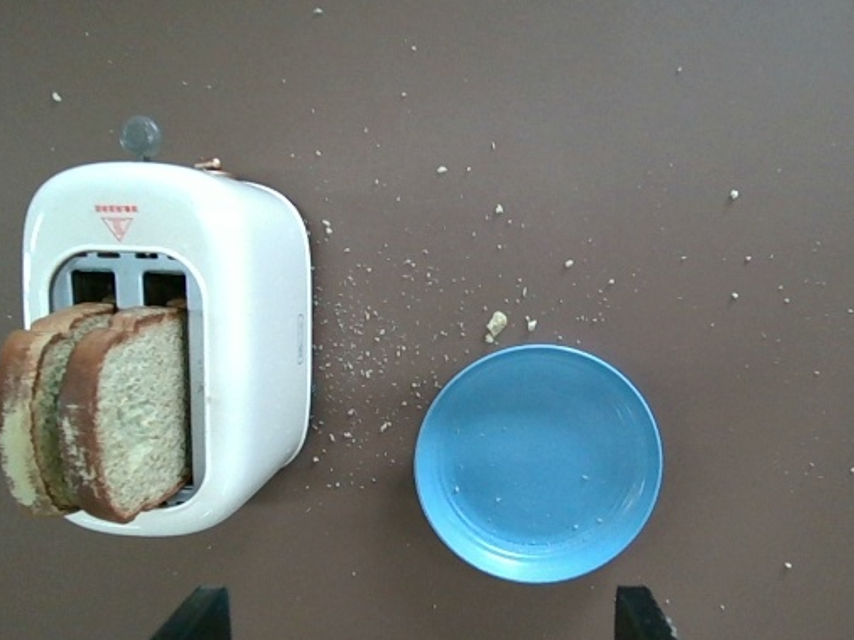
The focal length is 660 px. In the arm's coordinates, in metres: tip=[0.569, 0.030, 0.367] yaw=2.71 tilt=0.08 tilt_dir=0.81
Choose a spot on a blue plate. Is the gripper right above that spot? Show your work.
Blue plate: at (537, 446)
Spot straight below the gripper: (465, 353)
Offset right in the image: about 0.057 m
Offset up in the image: about -0.077 m
Image right, in the arm's axes = (cos(yaw), sin(yaw)) = (cos(2.71), sin(2.71)) = (-0.908, 0.418)
Image up, in the arm's axes = (-sin(yaw), cos(yaw)) = (-0.418, -0.908)
Move = offset right * image right + offset up * image up = 0.057 * (-0.908, 0.418) + (-0.077) * (-0.418, -0.908) = (-0.020, 0.094) m
New position = tip + move = (0.569, 0.030) + (-0.020, 0.094) = (0.549, 0.124) m
Distance to move = sqrt((-0.020)^2 + 0.094^2) = 0.096 m
Lined up (within 0.02 m)? 0.096 >= 0.02, so no
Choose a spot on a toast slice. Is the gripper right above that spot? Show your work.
Toast slice: at (34, 353)
Spot straight below the gripper: (465, 353)
Offset right in the image: about -0.200 m
Offset up in the image: about 0.041 m
Image right, in the arm's axes = (cos(yaw), sin(yaw)) = (cos(2.71), sin(2.71)) = (-0.908, 0.418)
Image up, in the arm's axes = (-sin(yaw), cos(yaw)) = (-0.418, -0.908)
Move = offset right * image right + offset up * image up = -0.200 * (-0.908, 0.418) + 0.041 * (-0.418, -0.908) = (0.164, -0.121) m
New position = tip + move = (0.569, 0.030) + (0.164, -0.121) = (0.733, -0.091) m
Distance to move = sqrt(0.164^2 + (-0.121)^2) = 0.204 m
Lined up (within 0.02 m)? 0.204 >= 0.02, so no
